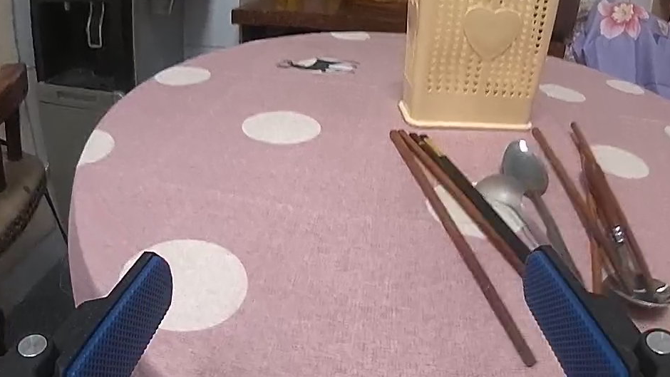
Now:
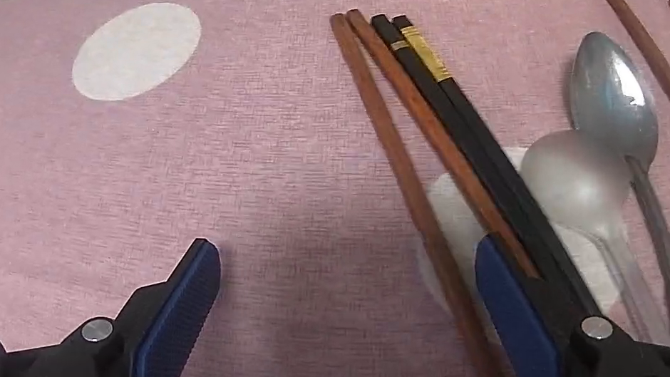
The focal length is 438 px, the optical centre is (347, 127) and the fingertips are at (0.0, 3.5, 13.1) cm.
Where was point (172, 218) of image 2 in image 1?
[313, 184]
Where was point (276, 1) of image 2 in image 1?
[361, 123]
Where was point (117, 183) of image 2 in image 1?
[281, 170]
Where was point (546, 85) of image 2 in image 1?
[492, 165]
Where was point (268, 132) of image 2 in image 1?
[359, 164]
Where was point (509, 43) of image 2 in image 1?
[476, 151]
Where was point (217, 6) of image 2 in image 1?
[327, 120]
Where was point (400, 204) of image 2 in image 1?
[420, 192]
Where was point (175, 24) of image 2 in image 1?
[305, 122]
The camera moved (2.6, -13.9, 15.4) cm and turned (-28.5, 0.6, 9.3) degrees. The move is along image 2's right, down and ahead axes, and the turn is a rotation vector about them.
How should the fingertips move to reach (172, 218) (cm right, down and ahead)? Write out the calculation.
Match in image 1: (313, 184)
Lens distortion: noticeable, but triangulation still works here
Without the rotation = (313, 184) rotated by (28.5, -0.6, -9.3) degrees = (298, -35)
Shift in y = -35 - 218 = -253 px
Pixels from centre = -35 - 127 = -162 px
Depth = (focal length · move down - pixels from centre · move ahead) / shift = (438 · (-13.9) - (-162) · 15.4) / (-253) = (-6088.2 - (-2494.8)) / (-253) = -3593.4 / (-253) = 14.2 cm
Right of the camera ≈ -6.1 cm
Down from the camera ≈ 3.2 cm
Offset = (right, down, depth) - fingertips = (-6.1, 3.2, 14.2) - (0.0, 3.5, 13.1) = (-6.1, -0.3, 1.1) cm
Between the fingers? no
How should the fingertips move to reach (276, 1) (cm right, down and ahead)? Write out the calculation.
Match in image 1: (361, 123)
Lens distortion: small
Without the rotation = (361, 123) rotated by (28.5, -0.6, -9.3) degrees = (337, -117)
Shift in y = -117 - 1 = -118 px
Pixels from centre = -117 - 127 = -244 px
Depth = (focal length · move down - pixels from centre · move ahead) / shift = (438 · (-13.9) - (-244) · 15.4) / (-118) = (-6088.2 - (-3757.6)) / (-118) = -2330.6 / (-118) = 19.8 cm
Right of the camera ≈ -3.3 cm
Down from the camera ≈ -5.9 cm
Offset = (right, down, depth) - fingertips = (-3.3, -5.9, 19.8) - (0.0, 3.5, 13.1) = (-3.3, -9.4, 6.7) cm
Between the fingers? no
